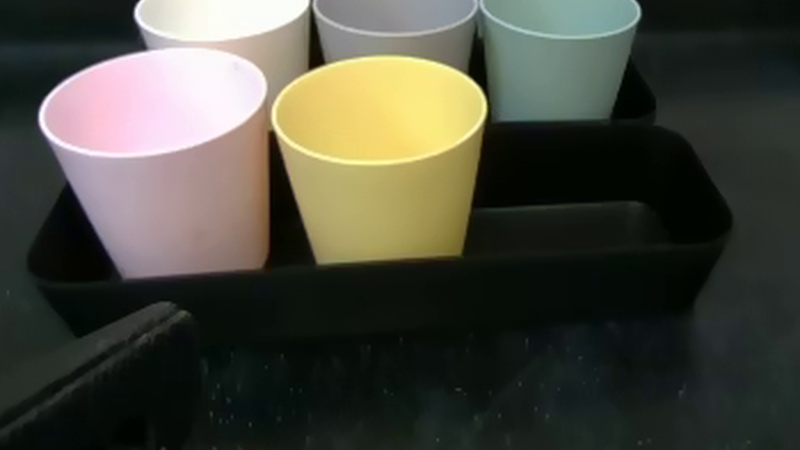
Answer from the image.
[INFO] required jaw opening for the yellow cup at (378,115): 65 mm
[INFO] 3D dist the yellow cup at (378,115) to the pink cup at (154,126): 86 mm
